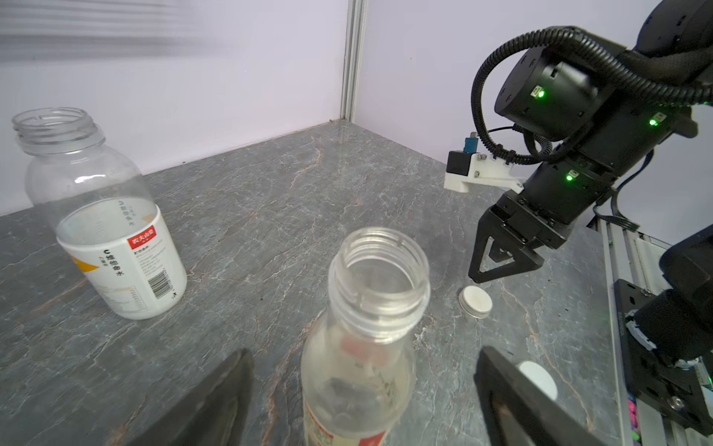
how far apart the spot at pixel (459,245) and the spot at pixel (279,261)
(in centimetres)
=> 28.5 centimeters
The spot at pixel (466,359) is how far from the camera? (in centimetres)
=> 27.4 centimeters
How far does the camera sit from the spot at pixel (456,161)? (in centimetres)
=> 27.7 centimeters
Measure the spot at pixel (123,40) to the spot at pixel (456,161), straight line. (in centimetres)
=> 52.1 centimeters
